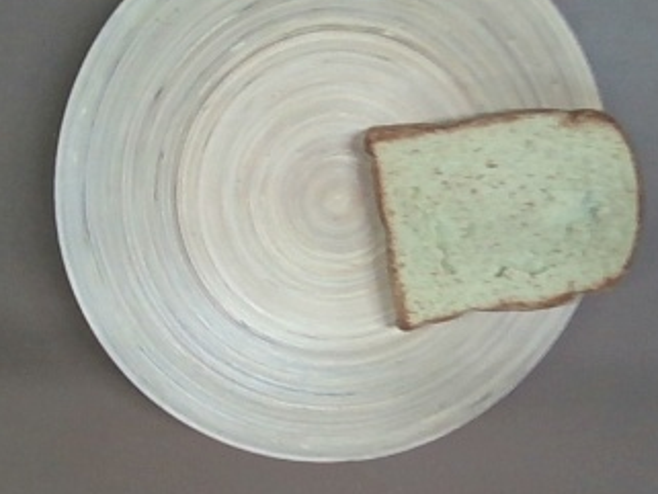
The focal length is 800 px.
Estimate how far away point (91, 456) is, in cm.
48.0
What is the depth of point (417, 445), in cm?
48.3
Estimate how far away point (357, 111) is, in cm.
44.2
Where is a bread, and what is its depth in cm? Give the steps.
Position in the image: (509, 210)
Opposite edges: (385, 229), (638, 189)
Apparent size = √((638 − 385)² + (229 − 189)²) = 256 px
True size ≈ 14.0 cm
Distance = focal length × true size / apparent size = 800 × 14.0 / 256 = 43.8 cm
